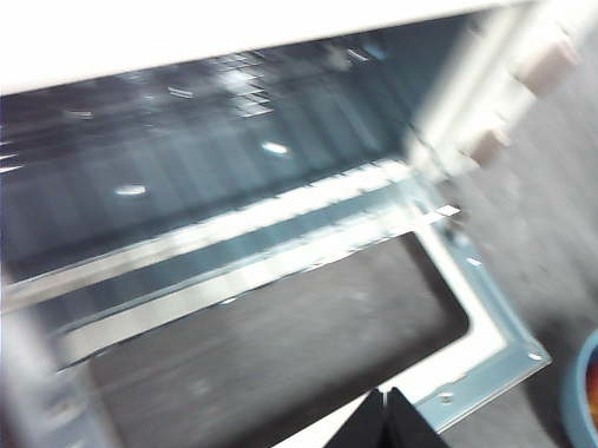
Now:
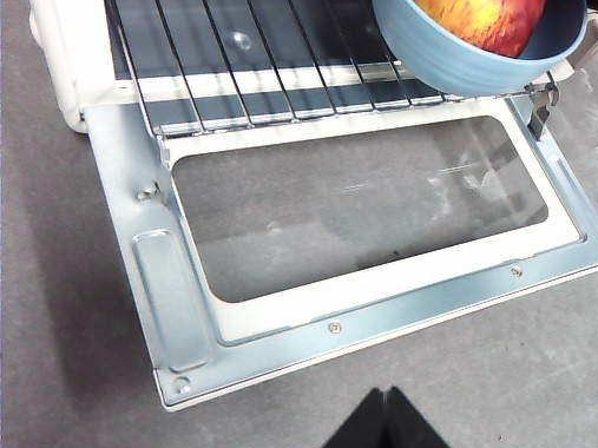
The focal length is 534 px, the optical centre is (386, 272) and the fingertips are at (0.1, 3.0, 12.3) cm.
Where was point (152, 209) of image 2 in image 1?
[64, 421]
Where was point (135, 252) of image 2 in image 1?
out of view
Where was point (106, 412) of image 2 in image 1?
out of view
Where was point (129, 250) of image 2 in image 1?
out of view
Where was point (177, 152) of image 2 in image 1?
[85, 350]
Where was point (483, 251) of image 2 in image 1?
[416, 379]
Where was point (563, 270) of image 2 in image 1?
[493, 387]
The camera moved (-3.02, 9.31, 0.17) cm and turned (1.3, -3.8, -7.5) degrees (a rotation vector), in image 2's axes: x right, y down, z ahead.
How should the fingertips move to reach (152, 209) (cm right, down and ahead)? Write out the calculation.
Same point in image 1: (64, 421)
Lens distortion: small
With the camera's turn undone = (64, 421) rotated by (-1.3, 3.8, 7.5) degrees = (92, 388)
Shift in y = 388 - 209 = 179 px
Pixels from centre = 388 - 272 = 116 px
Depth = (focal length × move down - pixels from centre × move ahead) / shift = (534 × 9.31 - 116 × 0.17) / 179 = (4971.54 - 19.72) / 179 = 4951.82 / 179 = 27.7 cm
Right of the camera = (x - centre x) × depth / focal length = (152 - 386) × 27.7 / 534 = -12.1 cm
Down from the camera = (y - centre y) × depth / focal length = (209 - 272) × 27.7 / 534 = -3.3 cm
From the fingertips = (right, down, depth) - fingertips = (-12.1, -3.3, 27.7) - (0.1, 3.0, 12.3) = (-12.2, -6.3, 15.4) cm
Would closing now pinch that exact spot? no
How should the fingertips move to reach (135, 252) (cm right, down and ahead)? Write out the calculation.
Same point in image 1: out of view, so can't triangulate
Depth by eye ≈ 25.7 cm
Right of the camera = (x - centre x) × depth / focal length = (135 - 386) × 25.7 / 534 = -12.1 cm
Down from the camera = (y - centre y) × depth / focal length = (252 - 272) × 25.7 / 534 = -1.0 cm
From the fingertips = (right, down, depth) - fingertips = (-12.1, -1.0, 25.7) - (0.1, 3.0, 12.3) = (-12.2, -4.0, 13.4) cm
Would closing now pinch that exact spot? no
